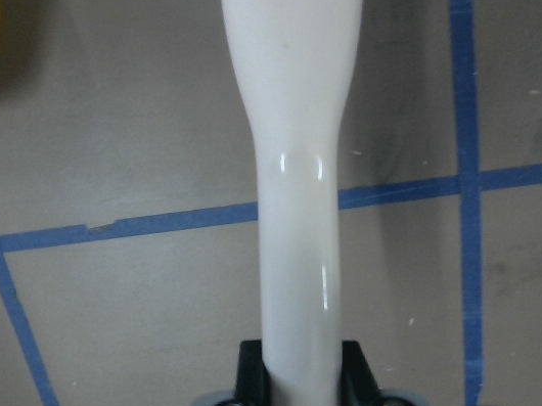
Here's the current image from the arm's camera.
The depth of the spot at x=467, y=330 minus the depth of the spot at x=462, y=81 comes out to 0.04 metres.
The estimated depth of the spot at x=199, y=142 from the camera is 0.22 metres.
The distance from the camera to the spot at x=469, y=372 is 0.26 metres.
